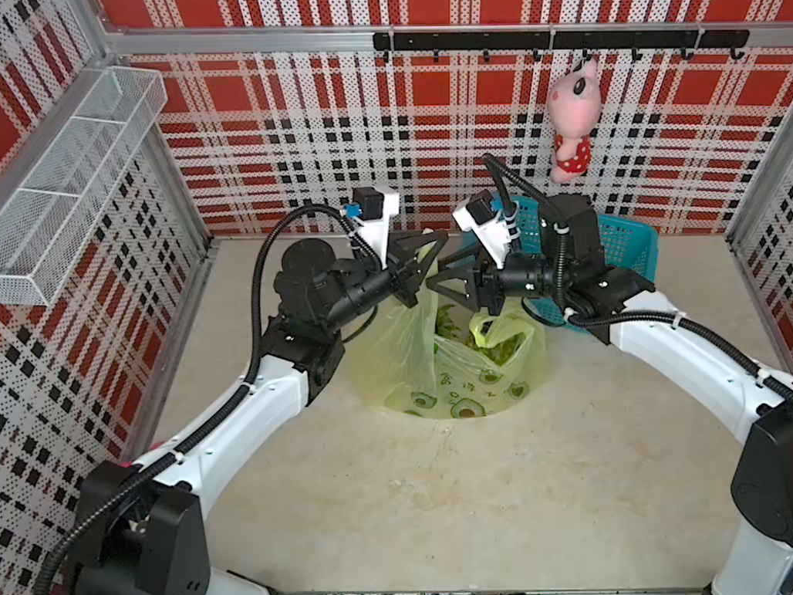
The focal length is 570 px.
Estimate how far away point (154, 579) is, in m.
0.423
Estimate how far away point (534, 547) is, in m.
0.822
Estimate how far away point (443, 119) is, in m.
1.067
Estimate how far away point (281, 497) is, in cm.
90.0
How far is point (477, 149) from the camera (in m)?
1.134
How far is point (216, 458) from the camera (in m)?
0.477
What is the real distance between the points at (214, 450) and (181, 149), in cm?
81.0
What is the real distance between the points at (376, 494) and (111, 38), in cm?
84.3
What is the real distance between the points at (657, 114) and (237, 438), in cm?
93.2
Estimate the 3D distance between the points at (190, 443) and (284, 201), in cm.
81.7
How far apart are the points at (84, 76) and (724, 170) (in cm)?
116.8
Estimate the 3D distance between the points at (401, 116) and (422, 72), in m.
0.102
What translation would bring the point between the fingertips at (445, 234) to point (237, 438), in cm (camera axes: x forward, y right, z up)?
-23.3, -18.4, -20.4
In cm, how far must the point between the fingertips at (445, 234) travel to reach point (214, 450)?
38.3
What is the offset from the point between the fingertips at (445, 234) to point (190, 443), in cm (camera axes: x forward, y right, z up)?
-25.3, -21.6, -20.3
